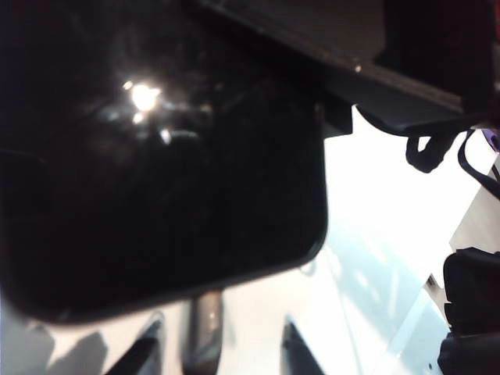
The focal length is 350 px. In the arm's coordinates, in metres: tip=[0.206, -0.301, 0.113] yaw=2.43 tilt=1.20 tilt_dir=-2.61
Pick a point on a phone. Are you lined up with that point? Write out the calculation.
Phone: pixel (157, 156)
Going straight down, the gripper lands at: (100, 361)
Error right in the picture ≈ -0.035 m, ignoring height (the point only appears right of the landing spot because of the viewpoint)
Error up in the picture ≈ 0.027 m
Picture right, in the arm's axes = (cos(yaw), sin(yaw)) = (cos(2.43), sin(2.43)) = (-0.757, 0.653)
Picture up, in the arm's axes = (-sin(yaw), cos(yaw)) = (-0.653, -0.757)
Move = error right × picture right + error up × picture up = -0.035 × (-0.757, 0.653) + 0.027 × (-0.653, -0.757) = (0.009, -0.043) m
New position = tip + move = (0.206, -0.301) + (0.009, -0.043) = (0.215, -0.344) m
Distance to move = √(0.009² + (-0.043)²) = 0.044 m
Lined up (within 0.02 m)? 0.044 ≥ 0.02, so no
